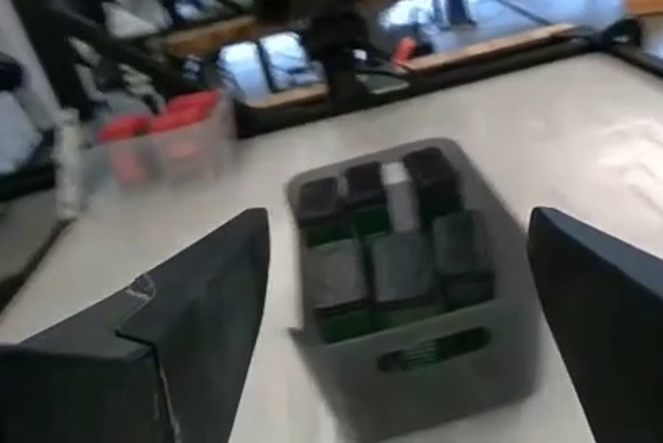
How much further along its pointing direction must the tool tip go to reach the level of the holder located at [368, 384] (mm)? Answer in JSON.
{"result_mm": 111}
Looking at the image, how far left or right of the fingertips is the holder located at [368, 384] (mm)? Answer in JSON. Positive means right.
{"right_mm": -8}
